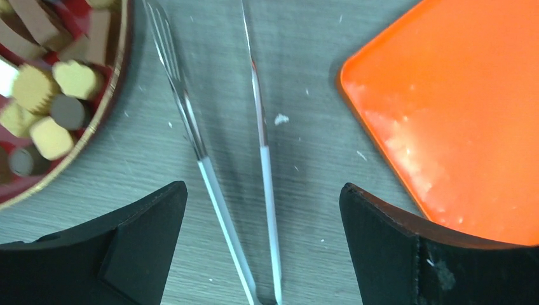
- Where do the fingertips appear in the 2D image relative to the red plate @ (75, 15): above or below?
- Below.
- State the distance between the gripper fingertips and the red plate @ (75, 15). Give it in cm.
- Around 18.9 centimetres.
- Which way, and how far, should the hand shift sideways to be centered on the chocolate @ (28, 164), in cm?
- Left: 16.7 centimetres.
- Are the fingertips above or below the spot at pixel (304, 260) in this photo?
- Above.
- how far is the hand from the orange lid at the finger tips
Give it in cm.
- Around 15.1 centimetres.
